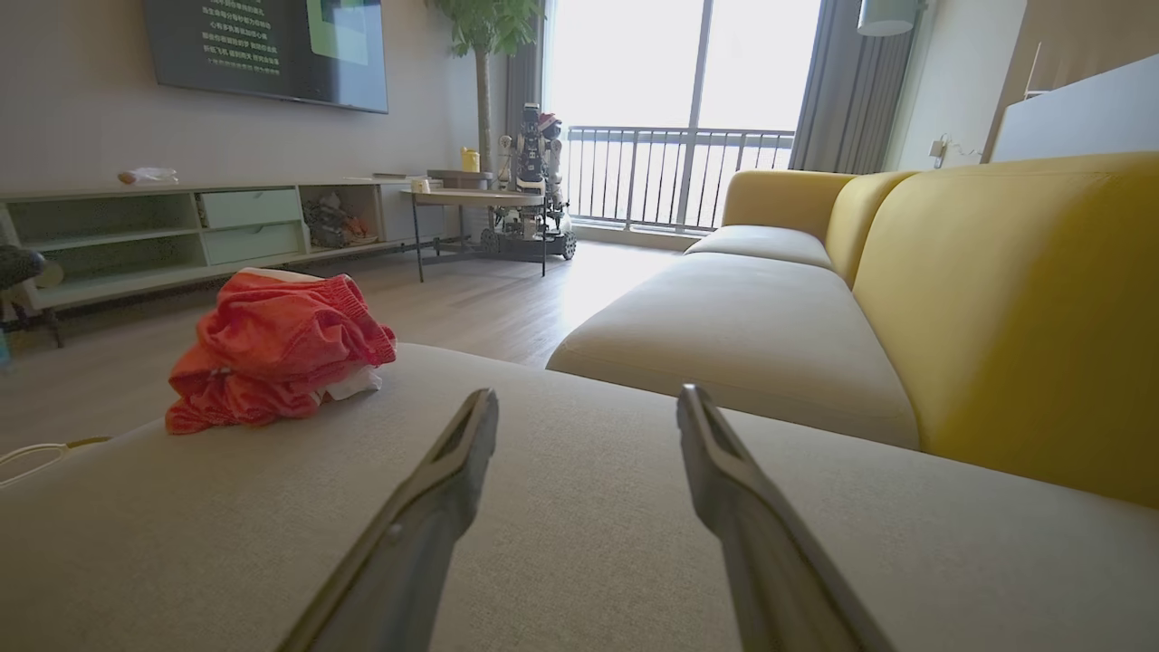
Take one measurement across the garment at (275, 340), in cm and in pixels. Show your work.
True span ≈ 15.2 cm
Edge pixels: (268, 270), (284, 419)
Span in pixels = √((284 - 268)² + (419 - 270)²) = 150 px
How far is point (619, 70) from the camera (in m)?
3.883
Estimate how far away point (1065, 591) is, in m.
0.268
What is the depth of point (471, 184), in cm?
309.9
